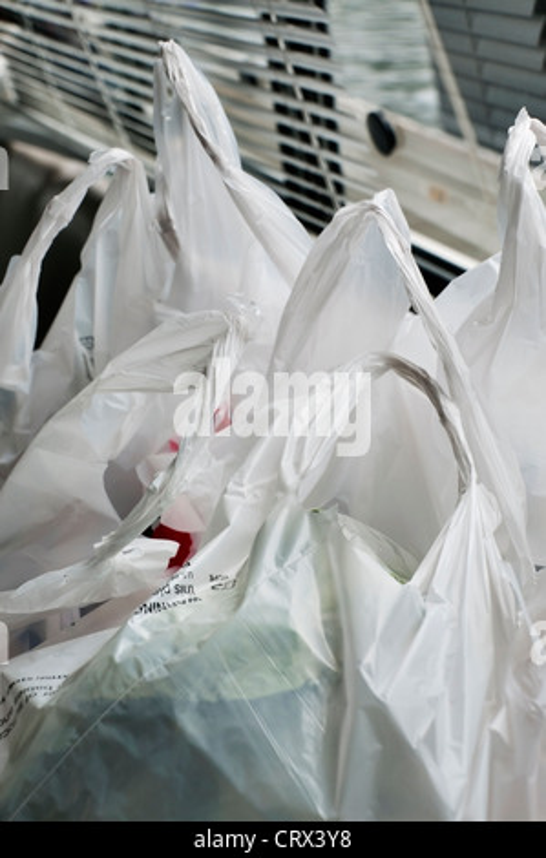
<question>How long is the plastic bag handle seen at (461, 391) in actual size? Reply in plain English.</question>
<answer>Somewhere around 190 millimetres.</answer>
